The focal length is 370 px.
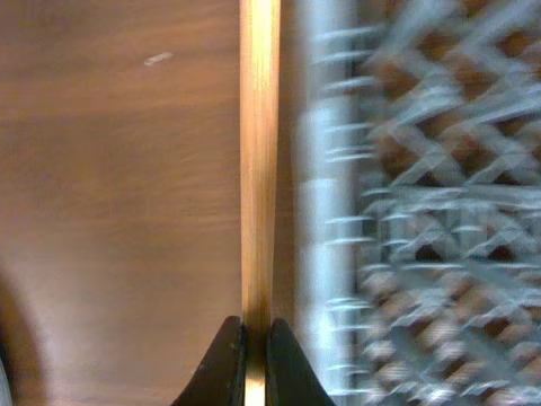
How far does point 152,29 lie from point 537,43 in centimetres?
28.9

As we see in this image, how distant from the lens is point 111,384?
0.315 m

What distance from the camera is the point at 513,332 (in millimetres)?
285

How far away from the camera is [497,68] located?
0.895ft

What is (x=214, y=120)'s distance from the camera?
0.299 metres

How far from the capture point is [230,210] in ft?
0.991

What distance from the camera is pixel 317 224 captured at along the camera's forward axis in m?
0.289

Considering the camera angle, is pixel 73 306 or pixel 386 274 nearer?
pixel 386 274

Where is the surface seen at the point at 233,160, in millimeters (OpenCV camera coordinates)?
(-31, -35, 299)

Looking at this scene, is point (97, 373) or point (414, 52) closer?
point (414, 52)

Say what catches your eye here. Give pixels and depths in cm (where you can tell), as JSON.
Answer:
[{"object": "dishwasher rack", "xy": [433, 169], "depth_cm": 27.8}, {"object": "chopstick", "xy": [260, 158]}]

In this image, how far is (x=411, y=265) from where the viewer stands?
0.280 metres

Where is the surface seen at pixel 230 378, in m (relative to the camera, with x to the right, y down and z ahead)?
(-0.007, 0.032, 0.066)

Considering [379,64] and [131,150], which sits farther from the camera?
[131,150]

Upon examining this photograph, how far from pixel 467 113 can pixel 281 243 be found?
170 millimetres

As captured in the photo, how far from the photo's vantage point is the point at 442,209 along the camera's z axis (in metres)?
0.276

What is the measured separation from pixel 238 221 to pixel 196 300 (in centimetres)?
7.7

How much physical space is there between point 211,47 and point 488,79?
0.694ft
